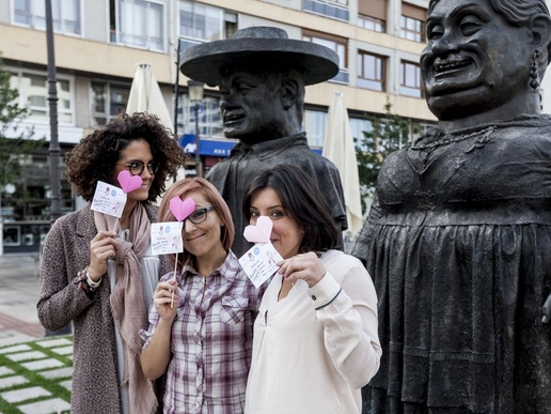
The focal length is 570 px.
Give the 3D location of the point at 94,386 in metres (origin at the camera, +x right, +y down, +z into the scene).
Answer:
(-0.72, 0.72, 2.28)

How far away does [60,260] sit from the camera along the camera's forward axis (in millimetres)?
2360

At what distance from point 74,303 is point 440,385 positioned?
58.3 inches

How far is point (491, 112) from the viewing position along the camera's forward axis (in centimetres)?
238

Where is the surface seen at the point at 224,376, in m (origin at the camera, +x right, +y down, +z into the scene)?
(-0.17, 0.58, 1.97)

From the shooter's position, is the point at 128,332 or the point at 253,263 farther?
the point at 128,332

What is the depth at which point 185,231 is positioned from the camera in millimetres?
2076

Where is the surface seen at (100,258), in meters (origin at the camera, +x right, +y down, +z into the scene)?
(-0.65, 0.19, 2.15)

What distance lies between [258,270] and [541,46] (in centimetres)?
159

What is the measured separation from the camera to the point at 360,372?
1.68 meters

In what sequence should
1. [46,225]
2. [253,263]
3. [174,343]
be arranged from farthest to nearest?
[46,225]
[174,343]
[253,263]

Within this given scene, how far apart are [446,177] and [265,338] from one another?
106cm

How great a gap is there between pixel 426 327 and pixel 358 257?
500mm

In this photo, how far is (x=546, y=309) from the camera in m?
2.01

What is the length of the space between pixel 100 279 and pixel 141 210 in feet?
1.25

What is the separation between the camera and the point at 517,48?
231 cm

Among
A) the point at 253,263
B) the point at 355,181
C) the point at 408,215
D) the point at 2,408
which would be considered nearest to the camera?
the point at 253,263

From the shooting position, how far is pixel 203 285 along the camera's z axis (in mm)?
2103

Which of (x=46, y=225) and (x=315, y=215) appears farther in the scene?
(x=46, y=225)

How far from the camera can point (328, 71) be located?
12.3 ft

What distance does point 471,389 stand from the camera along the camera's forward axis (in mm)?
2228

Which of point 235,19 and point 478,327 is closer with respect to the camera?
point 478,327

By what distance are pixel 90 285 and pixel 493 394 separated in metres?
1.61
